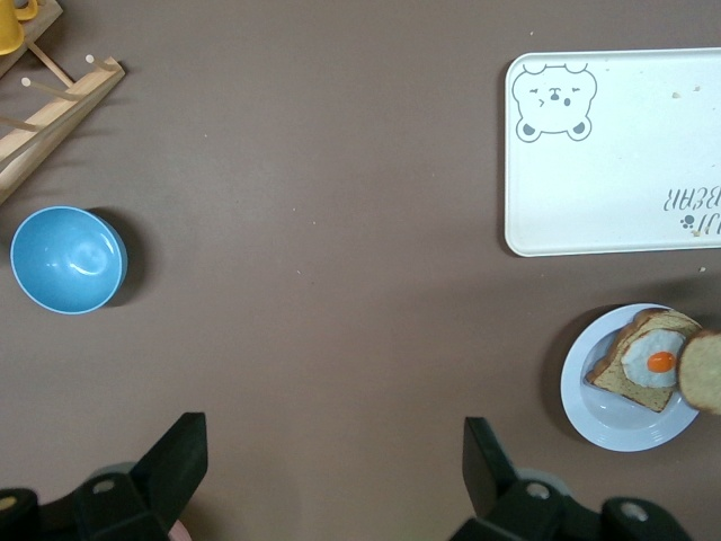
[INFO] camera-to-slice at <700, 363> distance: 0.548 m
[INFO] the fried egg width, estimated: 0.067 m
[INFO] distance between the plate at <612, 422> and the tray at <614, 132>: 0.412 m
